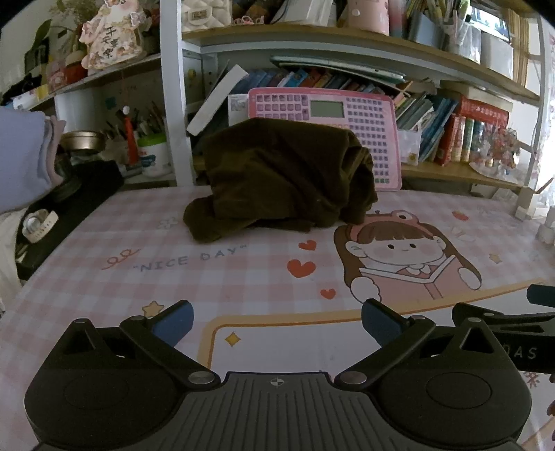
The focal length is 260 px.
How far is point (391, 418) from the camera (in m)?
0.041
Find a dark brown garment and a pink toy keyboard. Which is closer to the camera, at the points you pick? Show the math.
Dark brown garment: pixel (284, 180), depth ≈ 34.5 cm
Pink toy keyboard: pixel (347, 115), depth ≈ 47.5 cm
Depths: 34.5 < 47.5
Answer: dark brown garment
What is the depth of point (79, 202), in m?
0.411
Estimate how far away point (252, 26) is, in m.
0.366
